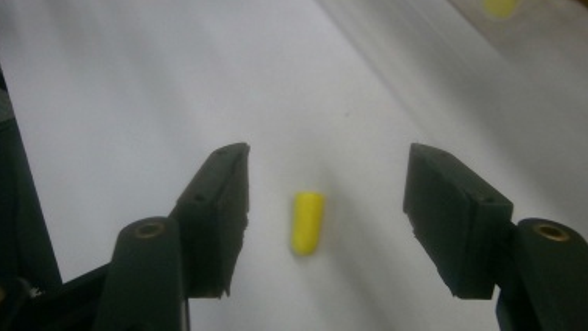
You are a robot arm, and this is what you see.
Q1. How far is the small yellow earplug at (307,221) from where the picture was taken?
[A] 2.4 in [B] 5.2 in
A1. B

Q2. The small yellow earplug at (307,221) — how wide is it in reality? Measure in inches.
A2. 0.5 in

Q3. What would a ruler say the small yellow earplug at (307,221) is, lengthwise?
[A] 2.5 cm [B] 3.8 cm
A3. A

